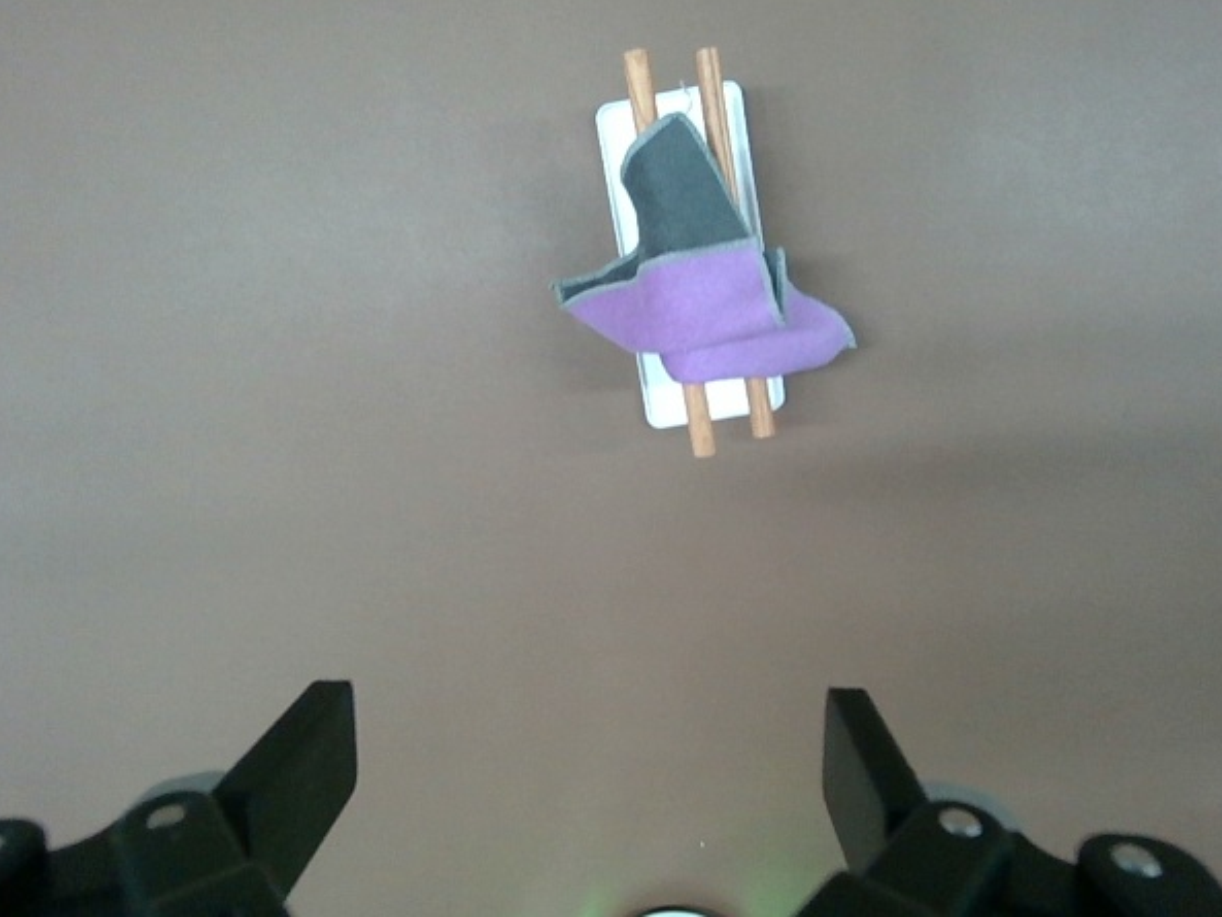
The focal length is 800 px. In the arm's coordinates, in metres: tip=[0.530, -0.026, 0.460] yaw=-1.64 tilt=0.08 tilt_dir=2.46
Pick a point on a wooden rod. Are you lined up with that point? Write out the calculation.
Wooden rod: at (633, 60)
Where the gripper would land: (656, 422)
Error right in the picture ~ -0.005 m
Error up in the picture ~ 0.226 m
Picture right, in the arm's axes = (cos(yaw), sin(yaw)) = (cos(-1.64), sin(-1.64)) = (-0.069, -0.998)
Picture up, in the arm's axes = (-sin(yaw), cos(yaw)) = (0.998, -0.069)
Move = error right * picture right + error up * picture up = -0.005 * (-0.069, -0.998) + 0.226 * (0.998, -0.069) = (0.226, -0.011) m
Target = tip + move = (0.530, -0.026) + (0.226, -0.011) = (0.756, -0.037) m
Length of the move = sqrt(0.226**2 + (-0.011)**2) = 0.226 m
Lined up (within 0.02 m)? 0.226 >= 0.02, so no
